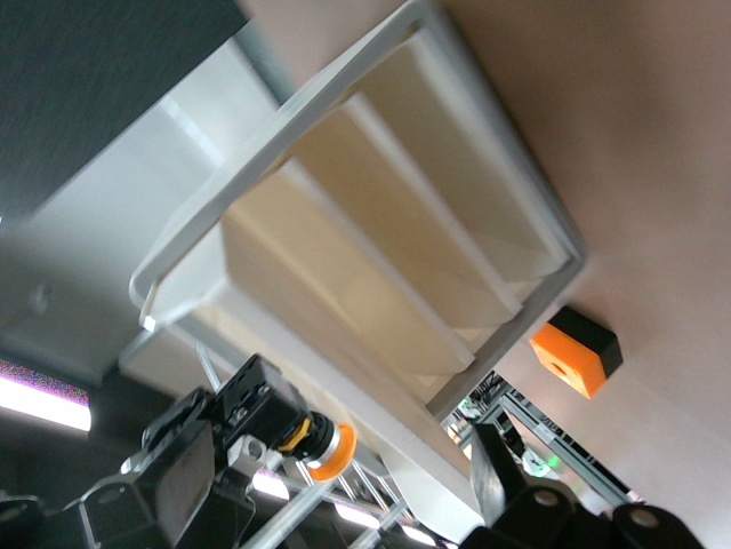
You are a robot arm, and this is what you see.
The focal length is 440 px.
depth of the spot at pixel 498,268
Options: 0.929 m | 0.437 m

0.437 m

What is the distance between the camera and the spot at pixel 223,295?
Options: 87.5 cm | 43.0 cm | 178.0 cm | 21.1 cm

21.1 cm

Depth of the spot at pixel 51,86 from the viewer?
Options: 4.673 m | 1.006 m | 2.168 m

2.168 m

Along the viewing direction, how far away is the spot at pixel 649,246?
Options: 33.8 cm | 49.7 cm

33.8 cm

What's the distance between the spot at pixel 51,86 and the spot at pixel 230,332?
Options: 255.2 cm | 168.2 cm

255.2 cm

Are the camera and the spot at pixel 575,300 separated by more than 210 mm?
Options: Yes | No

Yes

